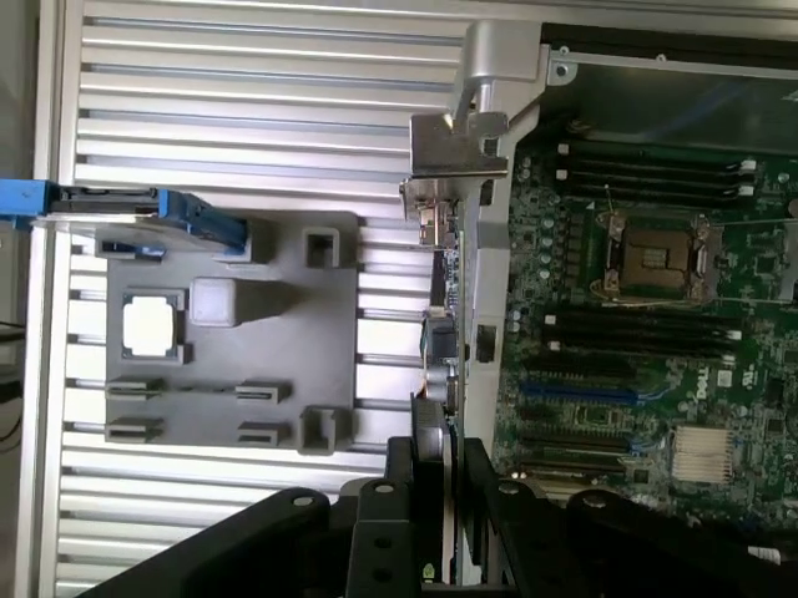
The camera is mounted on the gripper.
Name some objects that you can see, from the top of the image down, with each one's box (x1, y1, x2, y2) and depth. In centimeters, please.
- open computer chassis: [404, 21, 798, 546], 39.8 cm
- green motherboard: [494, 140, 798, 529], 39.8 cm

